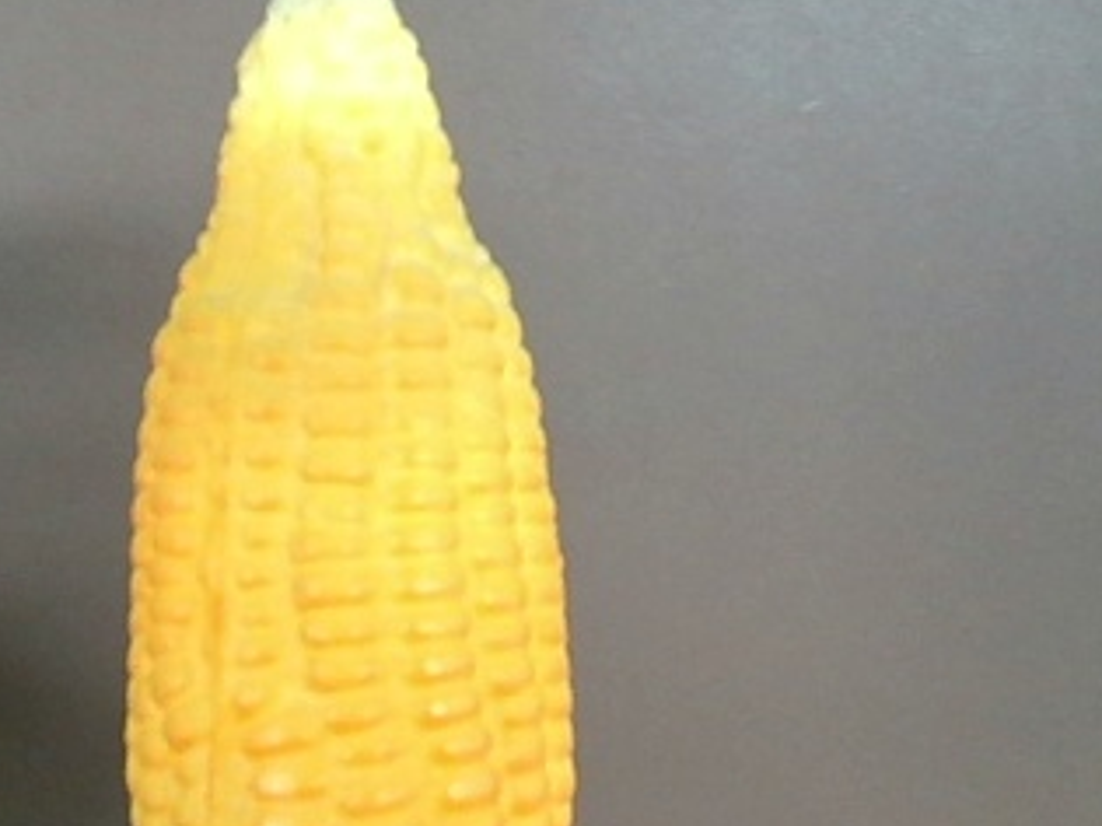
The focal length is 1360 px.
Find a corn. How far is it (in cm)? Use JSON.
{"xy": [351, 680], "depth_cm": 11.5}
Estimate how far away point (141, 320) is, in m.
0.373
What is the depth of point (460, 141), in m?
0.365
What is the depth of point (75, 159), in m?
0.365
